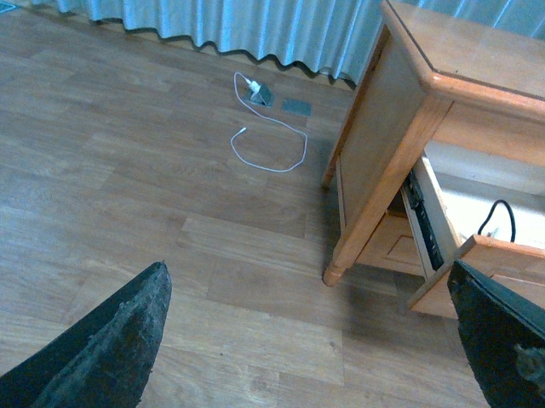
In this picture, how far from the camera is point (329, 272)? [inches] Around 29.7 inches.
Estimate, in the real 3D scene, the distance from point (189, 178) to point (348, 312). [inches] Around 21.6 inches.
Give me the range from the camera to point (189, 178). [inches] Around 37.5 inches.
Please tell me whether point (169, 34) or point (252, 301) is farther from the camera. Point (169, 34).
what is distance of point (334, 295) to the camera
[inches] Around 30.0 inches.
What depth does the camera see point (348, 312) at? [inches] Around 29.1 inches.
